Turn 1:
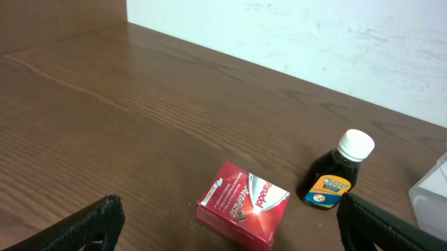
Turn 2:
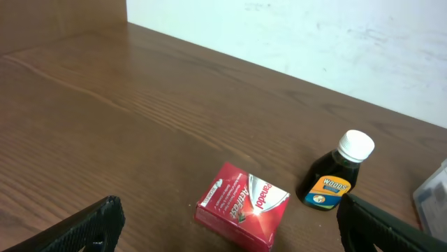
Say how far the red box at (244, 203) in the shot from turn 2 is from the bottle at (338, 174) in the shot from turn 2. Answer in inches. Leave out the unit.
4.3
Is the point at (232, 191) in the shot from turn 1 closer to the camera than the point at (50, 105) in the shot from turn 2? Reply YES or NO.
YES.
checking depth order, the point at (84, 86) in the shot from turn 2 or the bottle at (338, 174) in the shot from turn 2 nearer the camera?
bottle at (338, 174) in the shot from turn 2
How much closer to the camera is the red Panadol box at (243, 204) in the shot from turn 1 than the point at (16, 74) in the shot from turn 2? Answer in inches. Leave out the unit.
6.0
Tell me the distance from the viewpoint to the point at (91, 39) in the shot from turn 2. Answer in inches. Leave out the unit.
21.7
